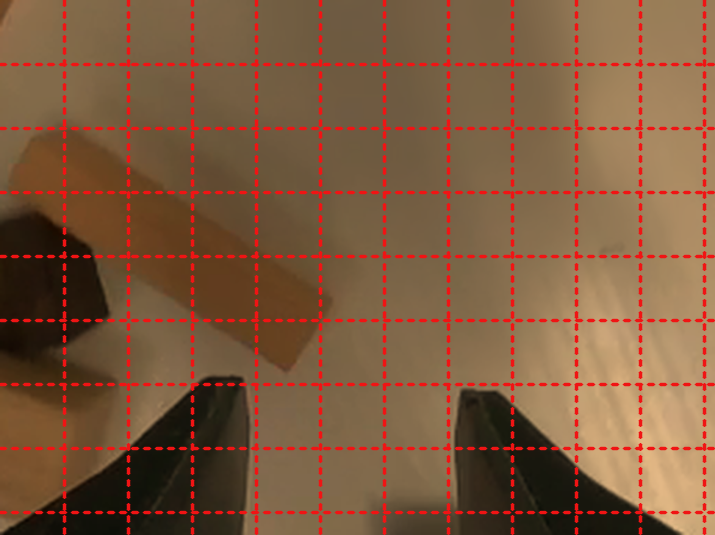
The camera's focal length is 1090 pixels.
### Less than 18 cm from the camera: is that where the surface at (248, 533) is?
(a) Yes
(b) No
b

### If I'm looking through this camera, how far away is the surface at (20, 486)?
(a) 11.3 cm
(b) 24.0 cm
b

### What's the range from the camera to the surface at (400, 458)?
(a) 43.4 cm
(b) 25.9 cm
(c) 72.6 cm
b

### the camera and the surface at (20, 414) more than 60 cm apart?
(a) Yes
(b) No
b

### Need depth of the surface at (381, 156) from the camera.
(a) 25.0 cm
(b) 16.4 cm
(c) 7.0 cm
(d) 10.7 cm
a

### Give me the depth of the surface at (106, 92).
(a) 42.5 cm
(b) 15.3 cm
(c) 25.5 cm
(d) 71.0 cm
c

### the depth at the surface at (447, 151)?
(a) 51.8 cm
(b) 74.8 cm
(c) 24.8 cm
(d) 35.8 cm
c

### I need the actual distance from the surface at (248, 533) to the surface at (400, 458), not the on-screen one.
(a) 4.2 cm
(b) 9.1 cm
a

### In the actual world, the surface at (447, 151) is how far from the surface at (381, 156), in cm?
1.5 cm

